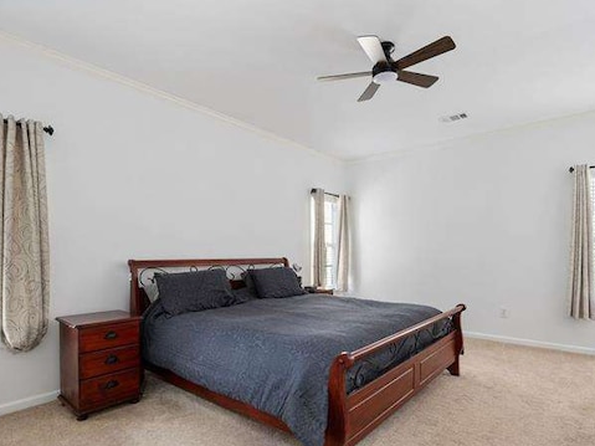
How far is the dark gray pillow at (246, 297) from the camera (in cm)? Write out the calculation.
Edges: (235, 304), (257, 300)
Actual size: about 25.7 cm
Apparent size = sqrt((257 - 235)^2 + (304 - 300)^2) = 22 px
Focal length: about 350 px
Distance = focal length * actual size / apparent size = 350 * 25.7 / 22 = 408.9 cm
